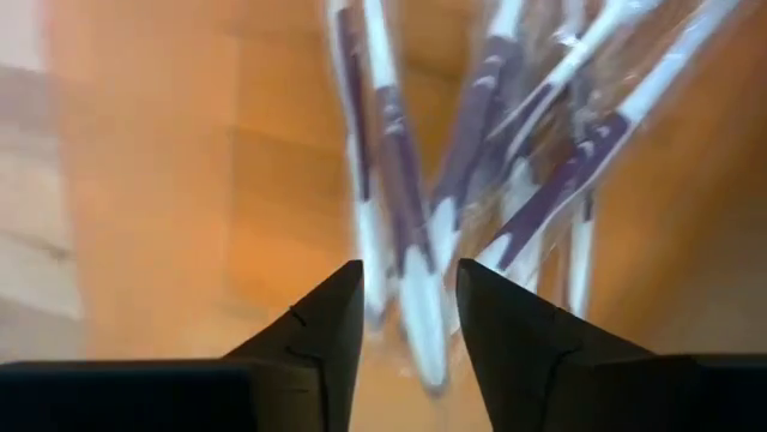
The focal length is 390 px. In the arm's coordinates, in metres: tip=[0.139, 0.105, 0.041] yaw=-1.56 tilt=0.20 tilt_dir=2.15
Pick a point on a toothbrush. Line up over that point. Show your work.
Toothbrush: at (573, 179)
Where the gripper would land: (425, 241)
Gap right in the picture ≈ 0.043 m
Gap up in the picture ≈ 0.022 m
Picture right, in the arm's axes = (cos(yaw), sin(yaw)) = (cos(-1.56), sin(-1.56)) = (0.011, -1.000)
Picture up, in the arm's axes = (-sin(yaw), cos(yaw)) = (1.000, 0.011)
Move = gap right * picture right + gap up * picture up = 0.043 * (0.011, -1.000) + 0.022 * (1.000, 0.011) = (0.022, -0.043) m
Target = tip + move = (0.139, 0.105) + (0.022, -0.043) = (0.161, 0.062) m
Length of the move = sqrt(0.022^2 + (-0.043)^2) = 0.048 m
Lined up to begin with (within 0.02 m)? 0.048 >= 0.02, so no
